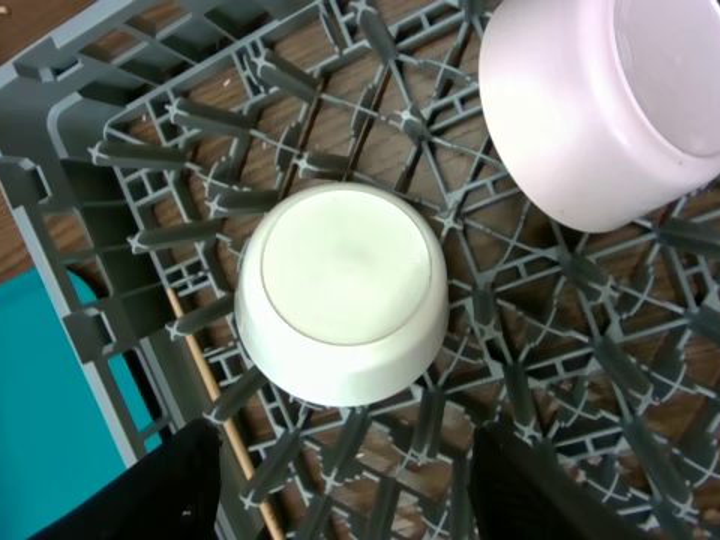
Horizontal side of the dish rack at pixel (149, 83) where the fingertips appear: right
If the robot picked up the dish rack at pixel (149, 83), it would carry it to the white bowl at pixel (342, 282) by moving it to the right in the frame.
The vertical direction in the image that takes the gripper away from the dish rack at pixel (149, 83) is down.
